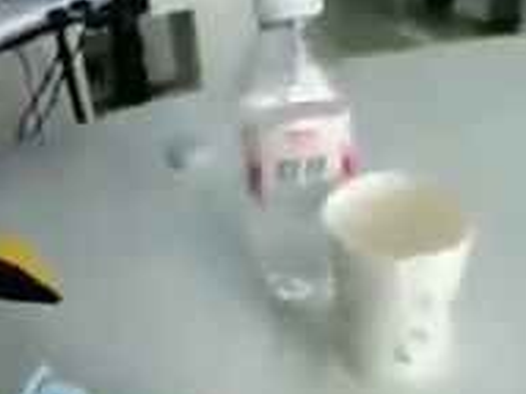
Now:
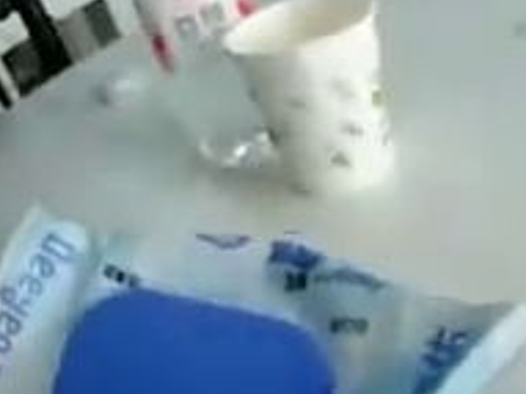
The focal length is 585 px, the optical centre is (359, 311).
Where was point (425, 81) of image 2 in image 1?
[490, 265]
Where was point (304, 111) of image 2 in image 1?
[380, 307]
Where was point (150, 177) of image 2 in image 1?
[207, 283]
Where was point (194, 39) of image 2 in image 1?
[291, 184]
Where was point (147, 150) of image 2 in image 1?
[209, 246]
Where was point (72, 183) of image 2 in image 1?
[128, 254]
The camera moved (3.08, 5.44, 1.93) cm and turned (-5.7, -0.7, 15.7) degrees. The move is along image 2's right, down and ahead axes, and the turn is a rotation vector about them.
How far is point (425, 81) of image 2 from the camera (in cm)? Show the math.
Match in image 1: (490, 265)
Lens distortion: too large to triangulate
Depth ~ 33.4 cm
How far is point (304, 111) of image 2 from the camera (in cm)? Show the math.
Match in image 1: (380, 307)
Lens distortion: too large to triangulate
Depth ~ 23.3 cm
